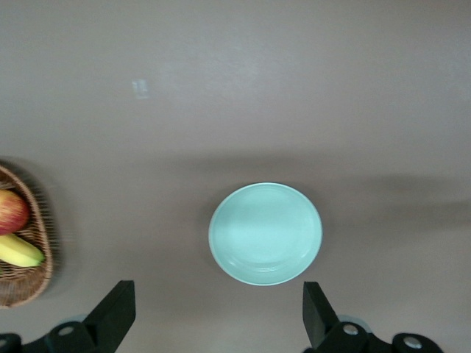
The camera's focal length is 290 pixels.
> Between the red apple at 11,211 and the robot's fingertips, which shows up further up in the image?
In the image, the red apple at 11,211 appears further up.
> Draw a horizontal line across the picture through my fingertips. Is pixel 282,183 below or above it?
Pixel 282,183 appears above the fingertips in the picture.
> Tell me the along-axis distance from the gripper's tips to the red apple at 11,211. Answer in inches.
Close to 11.1 in.
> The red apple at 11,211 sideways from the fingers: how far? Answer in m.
0.349 m left to line up with the red apple at 11,211.
